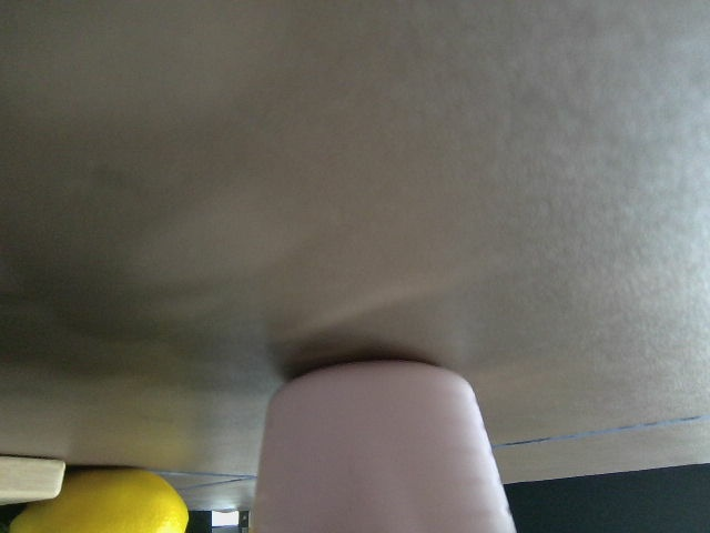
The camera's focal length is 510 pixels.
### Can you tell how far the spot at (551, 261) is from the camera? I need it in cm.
about 8.6 centimetres

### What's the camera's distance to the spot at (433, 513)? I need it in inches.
about 4.0 inches

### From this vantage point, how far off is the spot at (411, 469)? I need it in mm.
about 107 millimetres

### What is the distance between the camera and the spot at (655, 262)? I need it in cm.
about 8.9 centimetres

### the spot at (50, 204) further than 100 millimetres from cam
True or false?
false

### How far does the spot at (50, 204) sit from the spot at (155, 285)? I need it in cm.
about 2.5 centimetres

